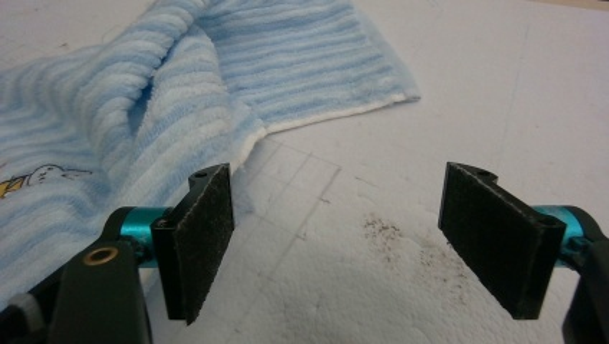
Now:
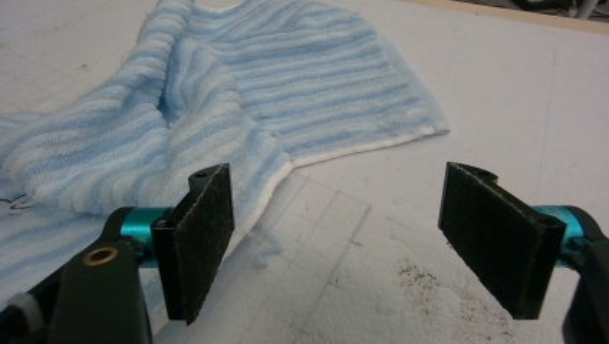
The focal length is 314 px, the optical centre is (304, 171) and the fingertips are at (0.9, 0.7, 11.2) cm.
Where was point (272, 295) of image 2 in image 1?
[242, 249]
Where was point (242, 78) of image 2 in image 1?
[220, 53]
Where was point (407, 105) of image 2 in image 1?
[379, 74]
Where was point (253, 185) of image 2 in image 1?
[227, 149]
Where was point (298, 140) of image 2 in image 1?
[273, 108]
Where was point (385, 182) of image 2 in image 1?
[355, 145]
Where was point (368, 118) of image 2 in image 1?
[342, 87]
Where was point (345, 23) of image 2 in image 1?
out of view
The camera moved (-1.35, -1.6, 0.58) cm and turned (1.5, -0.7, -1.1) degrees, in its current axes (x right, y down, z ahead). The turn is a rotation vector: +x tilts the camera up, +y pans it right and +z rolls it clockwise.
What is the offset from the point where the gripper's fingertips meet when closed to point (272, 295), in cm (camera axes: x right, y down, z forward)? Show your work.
In image 1: (242, 249)
Lens distortion: small
Without the rotation = (242, 249) rotated by (-1.5, 0.7, 1.1) degrees = (244, 256)
Disparity in y = 256 − 295 = -39 px
Pixels from centre = 256 − 171 = 85 px
Depth = (focal length × move down − pixels from centre × move ahead) ÷ disparity = (314 × (-1.6) − 85 × 0.58) ÷ (-39) = (-502.4 − 49.3) ÷ (-39) = -551.7 ÷ (-39) = 14.1 cm
Right of the camera = (x − centre x) × depth ÷ focal length = (272 − 304) × 14.1 ÷ 314 = -1.4 cm
Down from the camera = (y − centre y) × depth ÷ focal length = (295 − 171) × 14.1 ÷ 314 = 5.6 cm
From the fingertips = (right, down, depth) − fingertips = (-1.4, 5.6, 14.1) − (0.9, 0.7, 11.2) = (-2.3, 4.9, 2.9) cm
Between the fingers? no
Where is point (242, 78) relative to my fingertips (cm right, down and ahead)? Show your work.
In image 1: (220, 53)
Lens distortion: small
Without the rotation = (220, 53) rotated by (-1.5, 0.7, 1.1) degrees = (227, 61)
Disparity in y = 61 − 78 = -17 px
Pixels from centre = 61 − 171 = -110 px
Depth = (focal length × move down − pixels from centre × move ahead) ÷ disparity = (314 × (-1.6) − (-110) × 0.58) ÷ (-17) = (-502.4 − (-63.8)) ÷ (-17) = -438.6 ÷ (-17) = 25.8 cm
Right of the camera = (x − centre x) × depth ÷ focal length = (242 − 304) × 25.8 ÷ 314 = -5.1 cm
Down from the camera = (y − centre y) × depth ÷ focal length = (78 − 171) × 25.8 ÷ 314 = -7.6 cm
From the fingertips = (right, down, depth) − fingertips = (-5.1, -7.6, 25.8) − (0.9, 0.7, 11.2) = (-6.0, -8.3, 14.6) cm
Between the fingers? no
